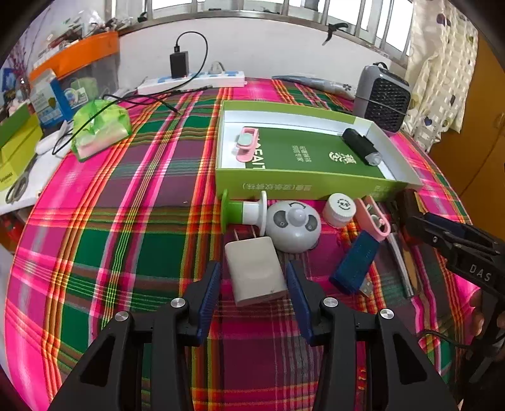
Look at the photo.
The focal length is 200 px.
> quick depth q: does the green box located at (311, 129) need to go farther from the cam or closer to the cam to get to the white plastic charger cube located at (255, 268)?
Closer.
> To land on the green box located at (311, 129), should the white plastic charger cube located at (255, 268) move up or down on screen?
Up.
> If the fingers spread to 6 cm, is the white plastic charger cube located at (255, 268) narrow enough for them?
Yes.
